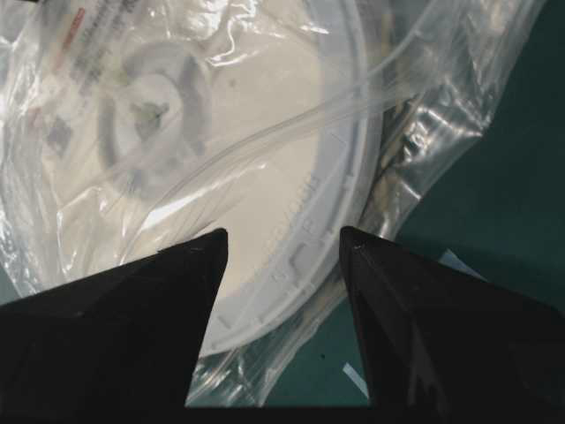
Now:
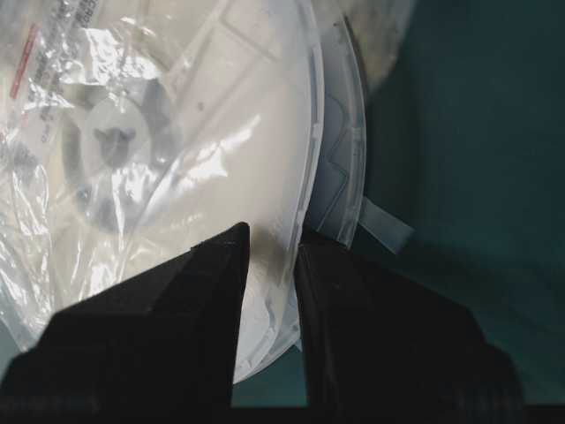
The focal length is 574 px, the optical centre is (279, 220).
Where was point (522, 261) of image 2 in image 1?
out of view
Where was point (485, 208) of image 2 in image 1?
out of view
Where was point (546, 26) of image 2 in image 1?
out of view
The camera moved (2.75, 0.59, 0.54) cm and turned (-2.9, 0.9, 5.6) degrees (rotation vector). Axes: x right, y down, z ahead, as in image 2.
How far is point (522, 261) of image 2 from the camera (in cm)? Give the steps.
Same point in image 1: out of view, so can't triangulate
Depth by eye: about 13.4 cm
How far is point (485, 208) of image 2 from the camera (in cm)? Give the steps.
Same point in image 1: out of view, so can't triangulate
Depth by eye: about 13.8 cm
